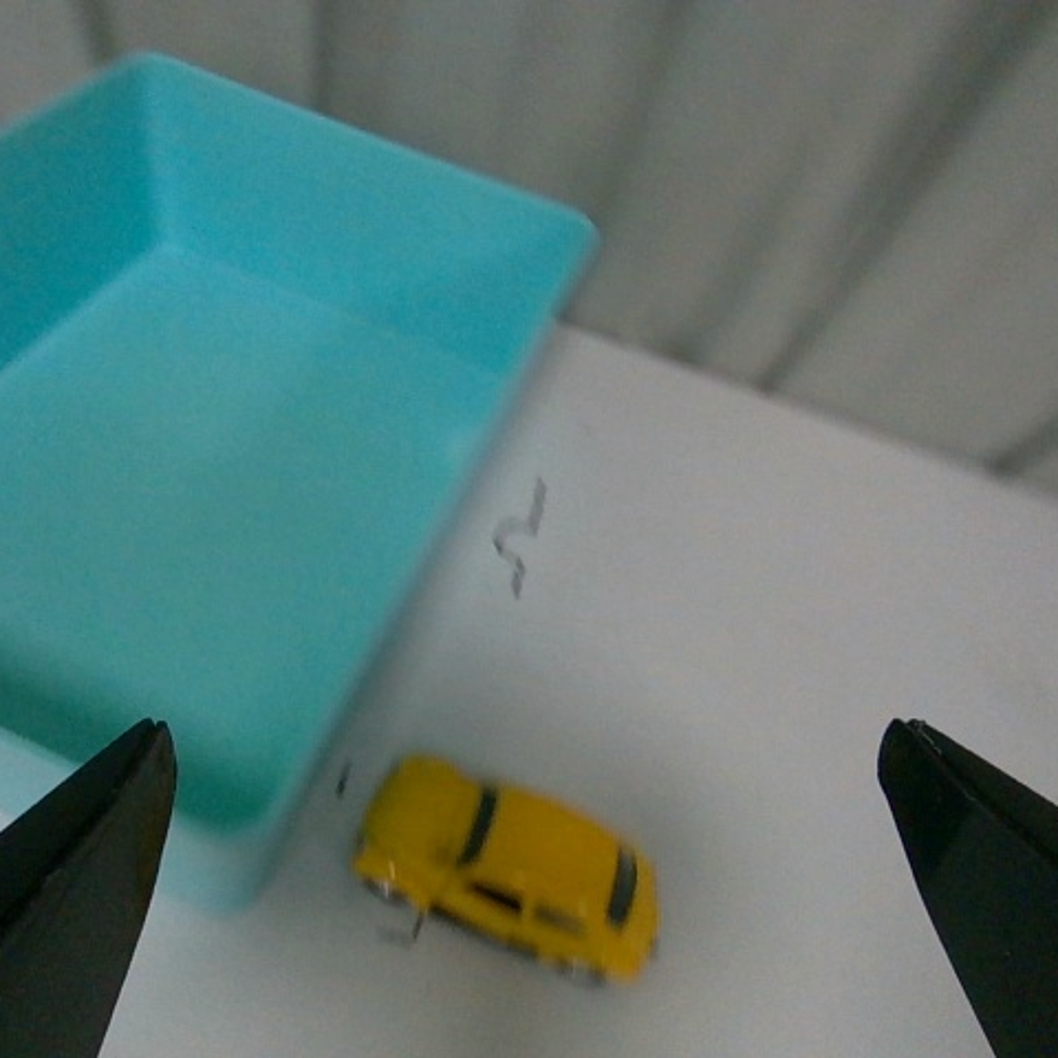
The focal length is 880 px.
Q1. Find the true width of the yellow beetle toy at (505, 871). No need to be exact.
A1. Approx. 5 cm

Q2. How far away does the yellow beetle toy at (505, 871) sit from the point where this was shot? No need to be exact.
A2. Approx. 27 cm

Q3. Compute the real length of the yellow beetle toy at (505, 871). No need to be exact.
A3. Approx. 10 cm

